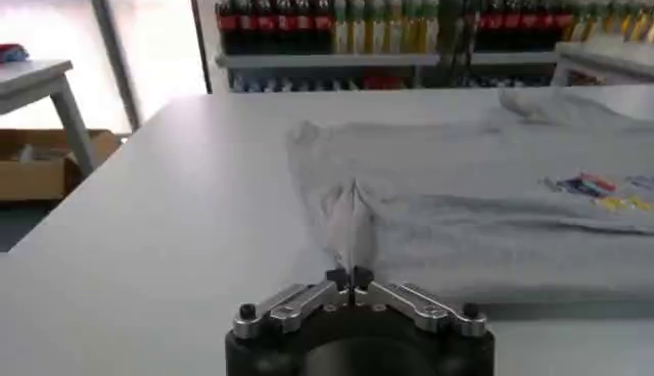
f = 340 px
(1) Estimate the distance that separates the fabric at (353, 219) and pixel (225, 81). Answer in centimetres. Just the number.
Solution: 141.3
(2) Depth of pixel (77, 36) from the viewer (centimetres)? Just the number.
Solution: 178.0
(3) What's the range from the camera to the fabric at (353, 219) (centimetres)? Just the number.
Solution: 27.0
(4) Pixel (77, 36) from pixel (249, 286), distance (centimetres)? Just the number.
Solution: 219.7
